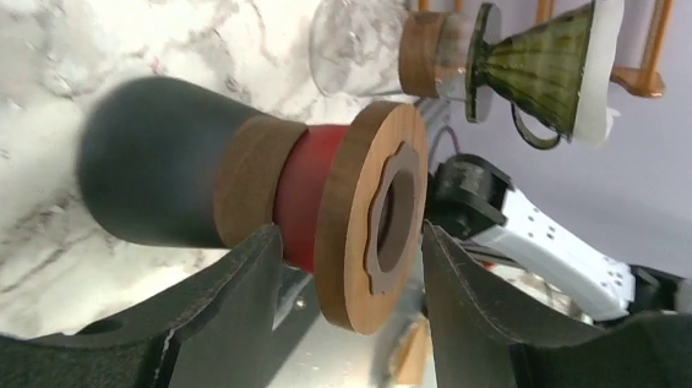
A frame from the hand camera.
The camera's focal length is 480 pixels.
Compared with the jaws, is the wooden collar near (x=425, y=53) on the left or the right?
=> It's right for the wooden collar near (x=425, y=53).
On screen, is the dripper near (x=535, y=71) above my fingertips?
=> Yes.
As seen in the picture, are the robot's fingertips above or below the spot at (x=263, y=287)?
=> The robot's fingertips appear above the spot at (x=263, y=287) in the picture.
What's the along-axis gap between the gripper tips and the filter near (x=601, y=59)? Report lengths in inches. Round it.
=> Roughly 7 in.
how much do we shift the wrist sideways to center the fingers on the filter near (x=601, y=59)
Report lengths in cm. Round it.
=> Roughly 15 cm to the right for the filter near (x=601, y=59).
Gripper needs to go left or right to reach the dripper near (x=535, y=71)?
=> Easy: right.
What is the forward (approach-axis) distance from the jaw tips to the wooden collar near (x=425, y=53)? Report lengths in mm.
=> I'd say 225 mm.
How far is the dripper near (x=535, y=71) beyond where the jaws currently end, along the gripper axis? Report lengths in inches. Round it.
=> About 8 in along the axis.
